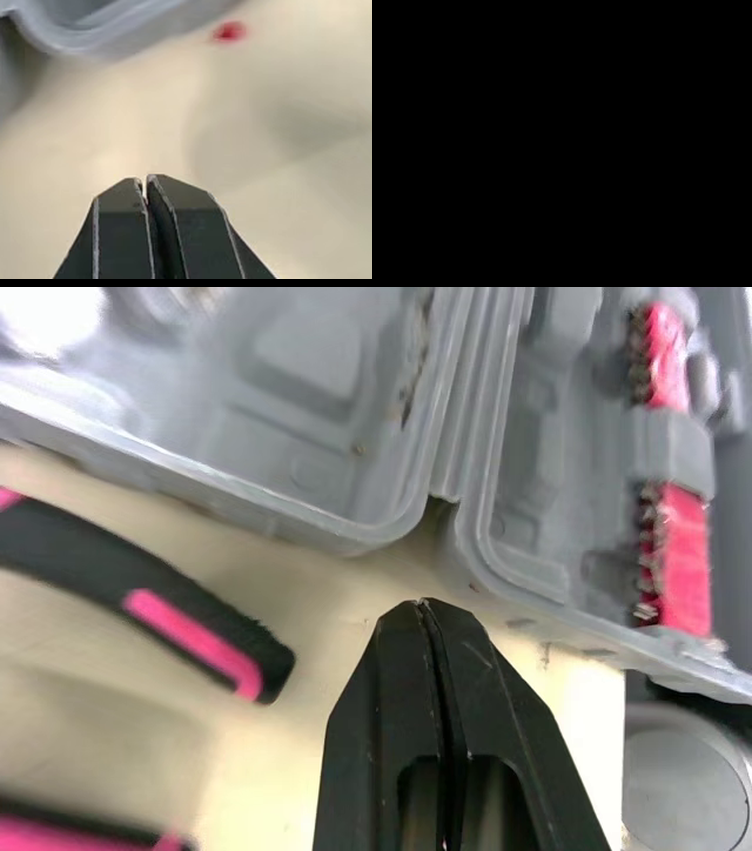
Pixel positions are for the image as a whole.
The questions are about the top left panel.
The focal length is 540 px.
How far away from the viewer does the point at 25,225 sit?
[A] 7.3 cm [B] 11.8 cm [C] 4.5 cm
B
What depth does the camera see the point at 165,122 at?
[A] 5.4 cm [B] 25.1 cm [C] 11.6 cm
C
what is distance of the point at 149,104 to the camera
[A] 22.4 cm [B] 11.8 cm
B
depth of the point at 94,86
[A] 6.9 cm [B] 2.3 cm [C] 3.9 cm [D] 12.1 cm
D
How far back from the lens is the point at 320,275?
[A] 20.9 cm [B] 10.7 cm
B
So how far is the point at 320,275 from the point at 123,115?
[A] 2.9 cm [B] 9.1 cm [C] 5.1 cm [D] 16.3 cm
C
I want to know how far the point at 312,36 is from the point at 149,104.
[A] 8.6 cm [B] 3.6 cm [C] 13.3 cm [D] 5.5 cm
B
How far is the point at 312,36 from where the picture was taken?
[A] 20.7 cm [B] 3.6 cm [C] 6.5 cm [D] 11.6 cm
D
